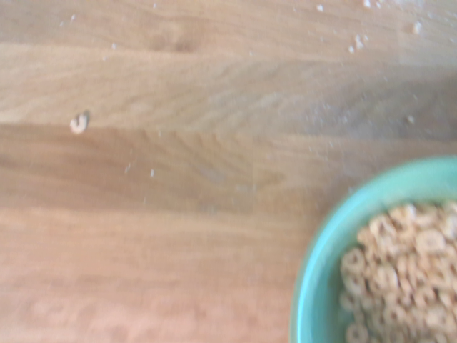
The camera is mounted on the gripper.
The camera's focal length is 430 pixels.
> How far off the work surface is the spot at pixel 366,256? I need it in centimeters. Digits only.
2.6
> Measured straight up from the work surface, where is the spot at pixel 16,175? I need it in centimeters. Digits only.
0.0
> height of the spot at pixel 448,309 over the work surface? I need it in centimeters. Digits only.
3.6
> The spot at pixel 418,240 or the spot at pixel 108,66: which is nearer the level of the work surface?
spot at pixel 108,66
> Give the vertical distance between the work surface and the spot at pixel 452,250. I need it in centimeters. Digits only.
3.7
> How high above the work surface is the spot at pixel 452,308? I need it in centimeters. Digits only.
3.6
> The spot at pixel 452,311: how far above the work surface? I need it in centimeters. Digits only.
3.6
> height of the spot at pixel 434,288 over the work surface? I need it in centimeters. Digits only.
3.4
